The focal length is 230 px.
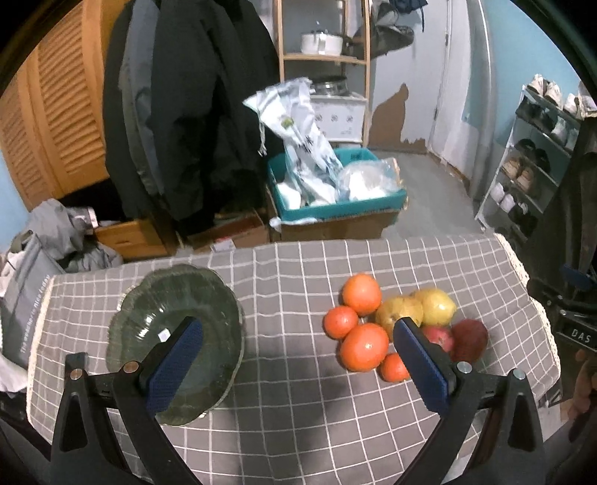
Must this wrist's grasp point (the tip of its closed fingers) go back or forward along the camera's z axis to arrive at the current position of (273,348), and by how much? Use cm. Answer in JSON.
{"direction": "forward", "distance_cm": 15.2}

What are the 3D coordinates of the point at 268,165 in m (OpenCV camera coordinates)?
(-0.082, -0.247, 0.623)

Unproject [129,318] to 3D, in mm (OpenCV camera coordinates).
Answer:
(-287, 114, 303)

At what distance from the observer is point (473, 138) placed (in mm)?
1150

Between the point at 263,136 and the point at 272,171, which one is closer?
the point at 263,136

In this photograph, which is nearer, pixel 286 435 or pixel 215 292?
pixel 286 435

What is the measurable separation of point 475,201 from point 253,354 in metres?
1.658

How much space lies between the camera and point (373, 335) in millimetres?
250

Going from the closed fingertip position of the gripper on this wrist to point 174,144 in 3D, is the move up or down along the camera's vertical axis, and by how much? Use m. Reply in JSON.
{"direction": "up", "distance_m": 0.277}

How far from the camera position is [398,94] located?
1255 mm

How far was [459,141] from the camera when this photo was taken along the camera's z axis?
1.285m

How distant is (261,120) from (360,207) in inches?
12.44

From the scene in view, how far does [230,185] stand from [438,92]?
1.773 m

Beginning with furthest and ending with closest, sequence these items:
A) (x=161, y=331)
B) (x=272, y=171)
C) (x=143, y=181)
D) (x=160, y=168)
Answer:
(x=272, y=171), (x=143, y=181), (x=160, y=168), (x=161, y=331)

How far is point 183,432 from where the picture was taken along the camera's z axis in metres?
0.207

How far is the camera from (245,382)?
0.250 meters

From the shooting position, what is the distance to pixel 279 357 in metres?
0.275

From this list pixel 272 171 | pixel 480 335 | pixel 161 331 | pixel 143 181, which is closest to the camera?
pixel 480 335

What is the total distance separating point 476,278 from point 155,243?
3.340ft

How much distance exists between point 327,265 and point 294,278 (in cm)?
6.3

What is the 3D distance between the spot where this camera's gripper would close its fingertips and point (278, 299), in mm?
206

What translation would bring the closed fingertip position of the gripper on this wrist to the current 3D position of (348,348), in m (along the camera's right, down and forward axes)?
(0.062, 0.080, 0.121)

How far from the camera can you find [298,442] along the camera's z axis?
199 mm

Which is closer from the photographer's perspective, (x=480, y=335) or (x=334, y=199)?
(x=480, y=335)

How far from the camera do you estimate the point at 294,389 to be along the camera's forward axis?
0.812 feet

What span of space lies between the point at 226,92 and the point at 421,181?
4.372ft

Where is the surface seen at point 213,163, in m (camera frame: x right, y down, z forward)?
(-0.238, -0.252, 0.594)
